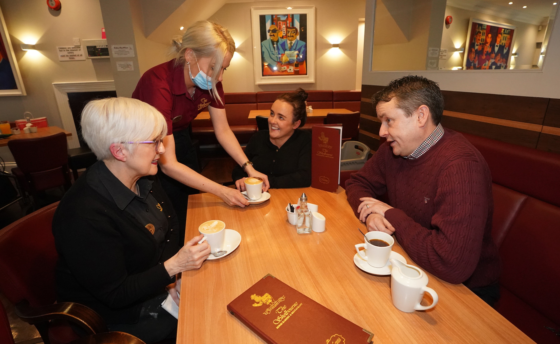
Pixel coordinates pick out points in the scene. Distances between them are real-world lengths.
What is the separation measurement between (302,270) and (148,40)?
4906 mm

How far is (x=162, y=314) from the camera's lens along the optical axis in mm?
1271

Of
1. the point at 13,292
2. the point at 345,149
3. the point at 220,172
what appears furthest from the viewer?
the point at 220,172

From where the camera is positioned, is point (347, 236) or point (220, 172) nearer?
point (347, 236)

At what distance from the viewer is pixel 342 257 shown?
112 centimetres

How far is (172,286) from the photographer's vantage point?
4.46 ft

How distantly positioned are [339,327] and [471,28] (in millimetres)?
2324

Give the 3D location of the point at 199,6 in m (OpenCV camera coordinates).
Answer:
(-1.49, -3.07, 5.30)

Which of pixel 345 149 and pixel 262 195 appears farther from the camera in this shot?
pixel 345 149

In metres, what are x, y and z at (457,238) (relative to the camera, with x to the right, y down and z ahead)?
(0.63, 0.24, 1.02)

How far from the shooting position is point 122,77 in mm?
4156

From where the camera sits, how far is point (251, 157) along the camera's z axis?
2316 mm

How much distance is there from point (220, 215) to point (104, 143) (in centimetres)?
63

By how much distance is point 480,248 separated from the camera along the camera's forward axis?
41.0 inches

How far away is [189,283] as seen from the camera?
1007mm

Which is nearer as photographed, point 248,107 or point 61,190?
point 61,190

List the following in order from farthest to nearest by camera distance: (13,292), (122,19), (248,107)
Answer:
1. (248,107)
2. (122,19)
3. (13,292)

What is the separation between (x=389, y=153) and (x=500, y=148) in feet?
1.74

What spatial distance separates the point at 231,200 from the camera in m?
1.56

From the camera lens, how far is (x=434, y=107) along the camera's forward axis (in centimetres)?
125

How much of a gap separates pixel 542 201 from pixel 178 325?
1.58 metres

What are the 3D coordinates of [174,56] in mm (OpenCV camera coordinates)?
(-666, -731, 1812)

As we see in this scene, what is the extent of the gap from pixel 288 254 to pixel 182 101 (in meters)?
1.24
